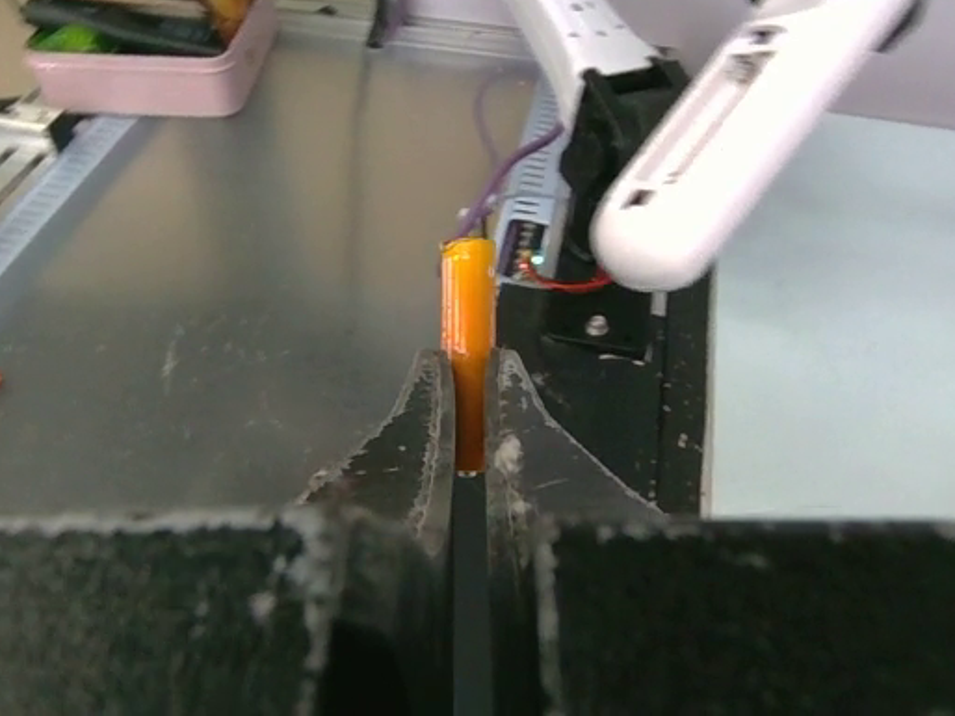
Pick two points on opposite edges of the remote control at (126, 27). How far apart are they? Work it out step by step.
Physical span ≈ 17.5 cm
Endpoints: (21, 10), (221, 43)
Apparent span = √((221 - 21)² + (43 - 10)²) = 203 px
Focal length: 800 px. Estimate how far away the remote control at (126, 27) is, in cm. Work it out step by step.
Depth = focal length × physical span / apparent span = 800 × 17.5 / 203 = 69.0 cm
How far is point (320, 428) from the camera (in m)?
0.477
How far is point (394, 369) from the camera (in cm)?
51.1
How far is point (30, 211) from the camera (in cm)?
61.0
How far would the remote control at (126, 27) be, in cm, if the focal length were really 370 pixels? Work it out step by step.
Depth = focal length × physical span / apparent span = 370 × 17.5 / 203 = 31.9 cm
